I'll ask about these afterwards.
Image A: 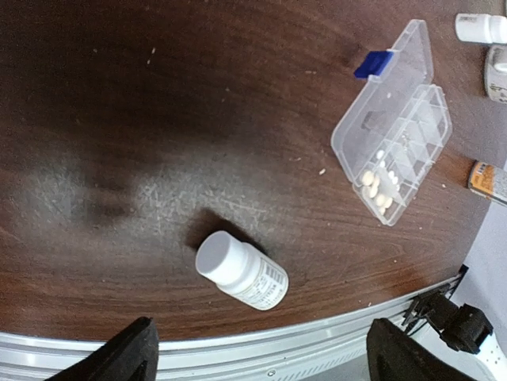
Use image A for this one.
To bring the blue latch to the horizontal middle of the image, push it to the left.
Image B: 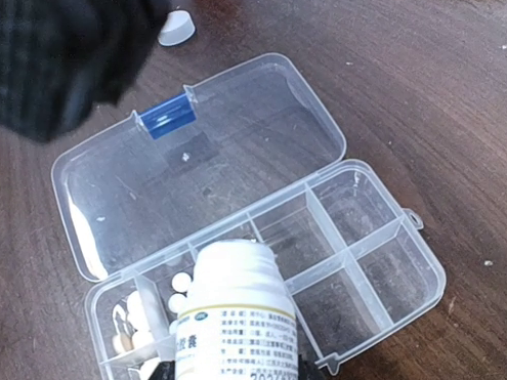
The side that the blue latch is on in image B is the left.
